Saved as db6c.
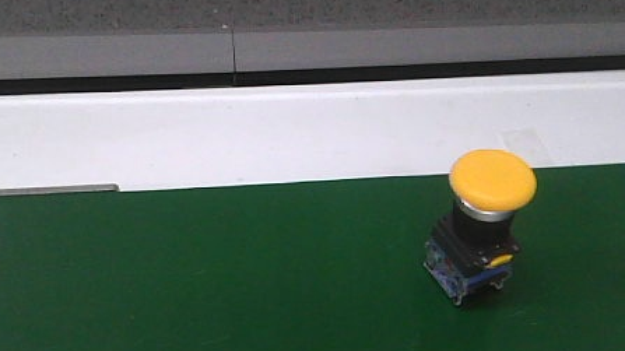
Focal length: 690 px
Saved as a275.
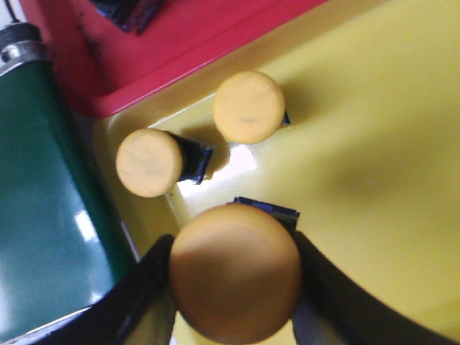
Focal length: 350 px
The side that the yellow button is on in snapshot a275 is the left.
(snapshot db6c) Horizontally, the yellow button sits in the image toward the right.
